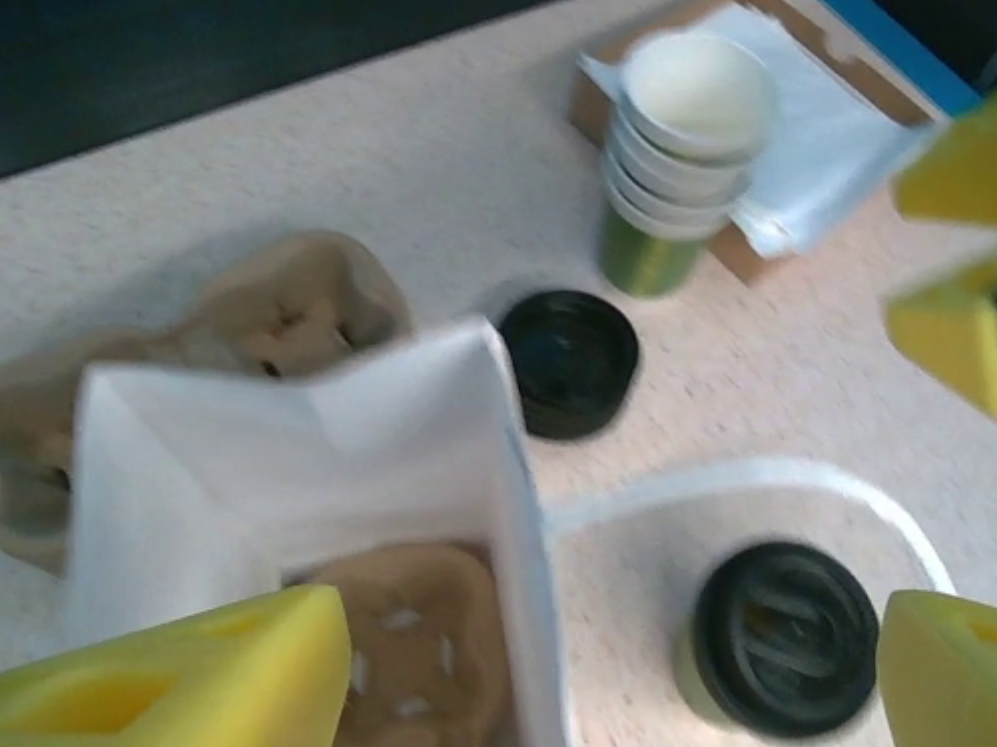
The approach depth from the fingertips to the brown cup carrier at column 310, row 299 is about 0.340 meters.
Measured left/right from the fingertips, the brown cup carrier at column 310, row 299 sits 0.175 meters to the left.
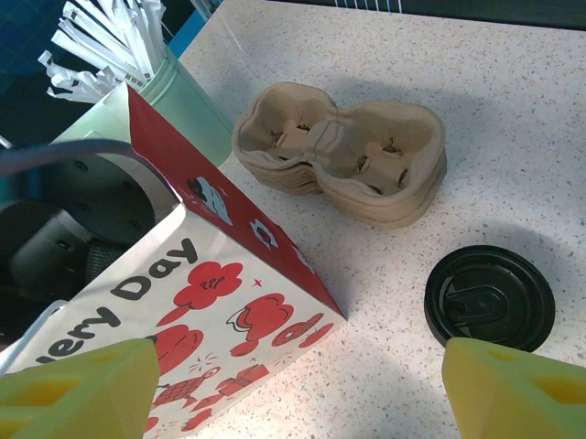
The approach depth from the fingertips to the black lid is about 0.167 meters.
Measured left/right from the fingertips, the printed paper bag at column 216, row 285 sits 0.043 meters to the left.
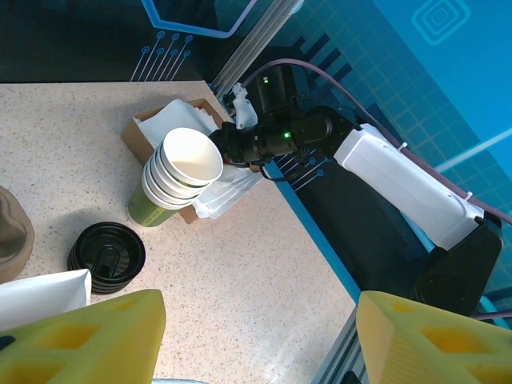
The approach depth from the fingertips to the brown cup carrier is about 0.198 meters.
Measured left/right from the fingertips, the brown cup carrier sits 0.257 meters to the left.
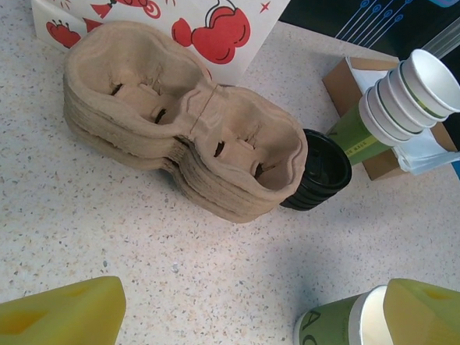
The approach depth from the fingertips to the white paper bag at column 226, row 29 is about 0.227 meters.
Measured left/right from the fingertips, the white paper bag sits 0.026 meters to the left.
